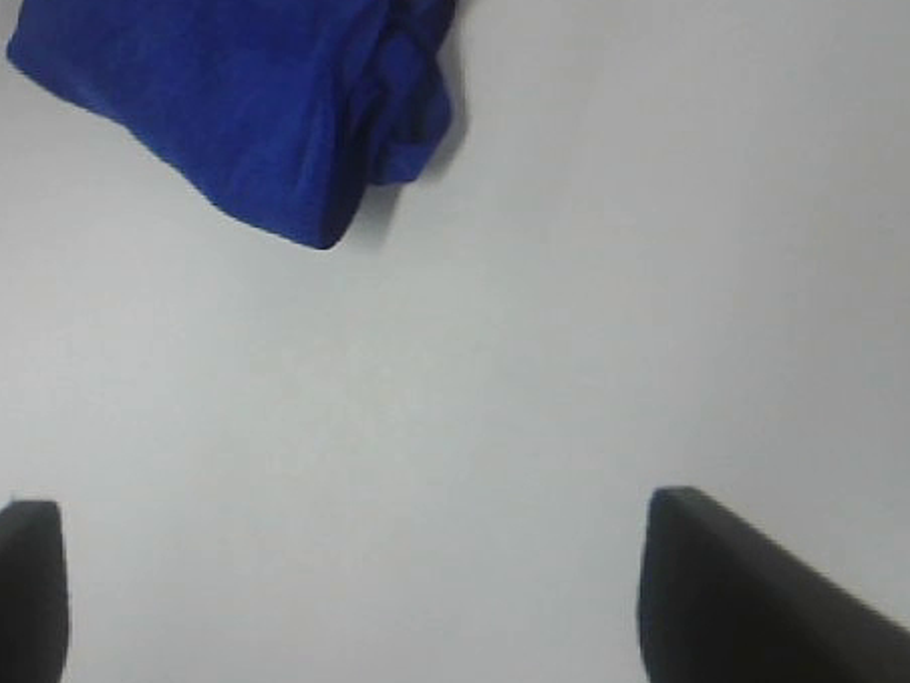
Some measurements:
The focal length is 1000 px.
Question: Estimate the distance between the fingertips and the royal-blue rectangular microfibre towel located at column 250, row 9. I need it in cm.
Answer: It's 27.2cm.

